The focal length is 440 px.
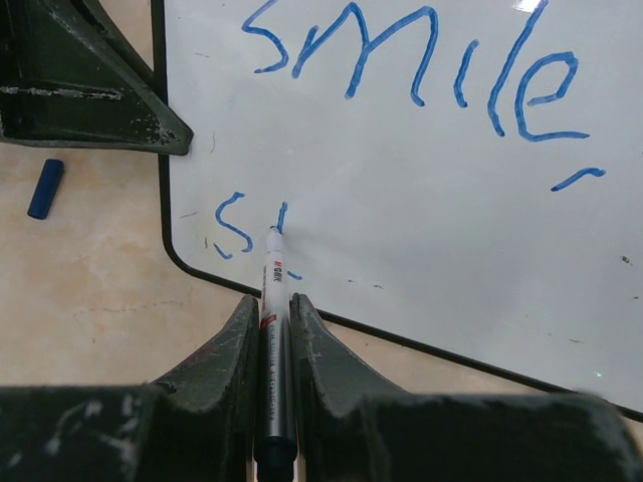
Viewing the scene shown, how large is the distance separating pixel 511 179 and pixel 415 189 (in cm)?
3.8

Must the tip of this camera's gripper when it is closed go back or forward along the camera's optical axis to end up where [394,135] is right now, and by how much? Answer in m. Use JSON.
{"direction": "forward", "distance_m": 0.034}

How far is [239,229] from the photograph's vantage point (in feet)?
0.754

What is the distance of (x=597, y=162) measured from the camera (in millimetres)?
168

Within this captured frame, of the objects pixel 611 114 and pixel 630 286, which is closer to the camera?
pixel 611 114

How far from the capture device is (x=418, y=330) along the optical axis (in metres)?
0.232

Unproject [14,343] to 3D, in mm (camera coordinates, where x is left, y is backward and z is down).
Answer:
(187, -249, 63)

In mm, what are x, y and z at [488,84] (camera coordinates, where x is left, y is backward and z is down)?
(-61, -164, -58)

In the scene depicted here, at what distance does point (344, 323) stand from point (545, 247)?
0.351 feet

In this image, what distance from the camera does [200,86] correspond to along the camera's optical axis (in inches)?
7.45

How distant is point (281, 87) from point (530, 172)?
0.346 feet

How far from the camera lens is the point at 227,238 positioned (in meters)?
0.235

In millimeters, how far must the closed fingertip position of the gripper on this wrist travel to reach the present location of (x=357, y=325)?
103

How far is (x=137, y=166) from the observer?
29.2 centimetres

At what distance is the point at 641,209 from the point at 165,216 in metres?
0.219

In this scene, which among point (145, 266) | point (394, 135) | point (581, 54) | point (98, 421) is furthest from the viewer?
point (145, 266)

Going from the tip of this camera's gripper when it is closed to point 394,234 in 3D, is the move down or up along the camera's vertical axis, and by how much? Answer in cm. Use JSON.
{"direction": "up", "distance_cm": 2.5}

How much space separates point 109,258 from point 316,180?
15.6 centimetres

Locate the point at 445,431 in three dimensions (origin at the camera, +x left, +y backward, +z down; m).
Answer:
(-0.009, -0.032, 0.014)

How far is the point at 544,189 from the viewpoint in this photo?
0.179m

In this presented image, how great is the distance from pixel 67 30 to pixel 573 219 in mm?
215

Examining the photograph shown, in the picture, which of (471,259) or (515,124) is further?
(471,259)

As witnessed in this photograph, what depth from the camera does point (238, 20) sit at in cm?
16.6

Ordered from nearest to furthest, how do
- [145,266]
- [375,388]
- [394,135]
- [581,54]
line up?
1. [375,388]
2. [581,54]
3. [394,135]
4. [145,266]

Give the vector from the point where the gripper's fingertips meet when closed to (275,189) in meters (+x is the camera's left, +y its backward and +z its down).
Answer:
(0.008, -0.061, -0.046)

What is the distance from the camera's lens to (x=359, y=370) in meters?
0.086

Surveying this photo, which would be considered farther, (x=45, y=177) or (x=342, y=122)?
(x=45, y=177)
